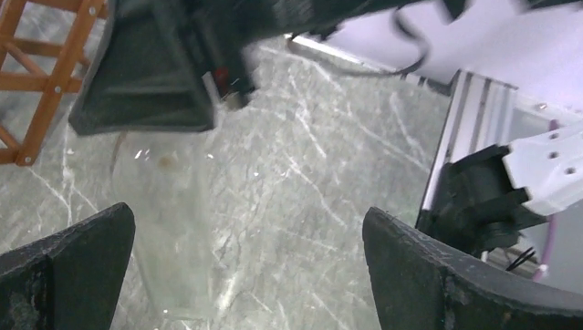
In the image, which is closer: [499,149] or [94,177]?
[499,149]

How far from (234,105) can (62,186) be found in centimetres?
40.3

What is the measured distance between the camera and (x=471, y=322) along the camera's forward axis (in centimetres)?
7.4

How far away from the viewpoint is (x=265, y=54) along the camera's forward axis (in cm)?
63.4

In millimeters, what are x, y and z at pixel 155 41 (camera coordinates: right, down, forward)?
(-58, -53, 164)

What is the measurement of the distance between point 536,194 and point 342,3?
11.31 inches

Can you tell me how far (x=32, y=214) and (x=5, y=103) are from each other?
19.0cm

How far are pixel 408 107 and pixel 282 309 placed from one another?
1.161 feet

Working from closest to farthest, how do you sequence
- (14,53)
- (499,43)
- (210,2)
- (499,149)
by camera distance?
(210,2), (499,149), (14,53), (499,43)

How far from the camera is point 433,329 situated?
3.52 inches

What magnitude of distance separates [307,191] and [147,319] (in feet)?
0.793

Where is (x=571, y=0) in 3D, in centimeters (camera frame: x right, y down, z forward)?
(10.7, -6.3, 15.7)

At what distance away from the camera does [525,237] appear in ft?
1.680

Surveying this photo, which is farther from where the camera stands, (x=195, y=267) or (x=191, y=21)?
(x=195, y=267)

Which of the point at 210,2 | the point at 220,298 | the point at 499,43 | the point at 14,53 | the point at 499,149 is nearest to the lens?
the point at 210,2

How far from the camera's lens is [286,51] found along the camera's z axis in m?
0.642

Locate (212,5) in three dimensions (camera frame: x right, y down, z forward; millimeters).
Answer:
(-31, -62, 151)

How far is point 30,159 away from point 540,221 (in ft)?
1.889

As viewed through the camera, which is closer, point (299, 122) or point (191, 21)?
point (191, 21)

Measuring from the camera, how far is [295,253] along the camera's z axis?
1.545 ft

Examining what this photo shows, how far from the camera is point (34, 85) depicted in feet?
1.421

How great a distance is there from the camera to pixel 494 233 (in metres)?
0.384

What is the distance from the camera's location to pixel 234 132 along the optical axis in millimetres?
549
